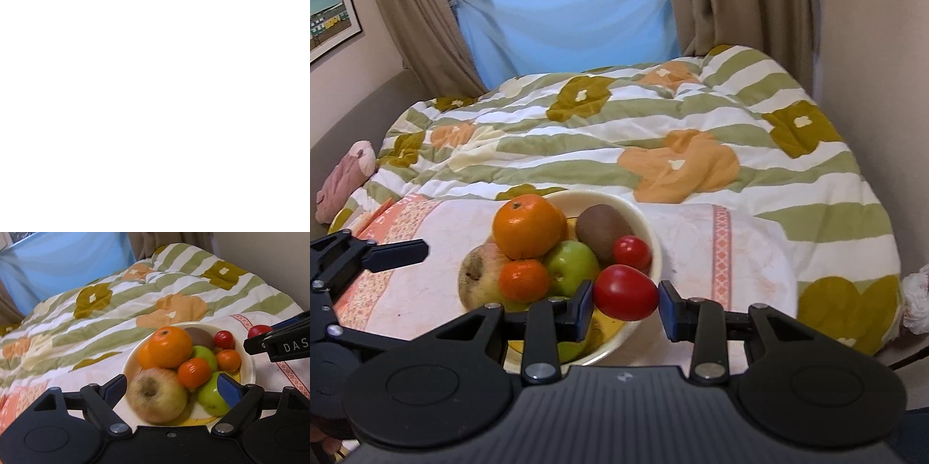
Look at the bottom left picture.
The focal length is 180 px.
(1) Which is closest to the camera between the cream bowl at (249, 362) and the yellow-red apple at (157, 398)?
Solution: the yellow-red apple
(2) Which one is deeper in the image, the small tomato at (224, 338) or the small mandarin at (194, 373)?
Solution: the small tomato
(3) How wide do my fingers need to spread to hold the small tomato at (224, 338)?
Solution: 0.032 m
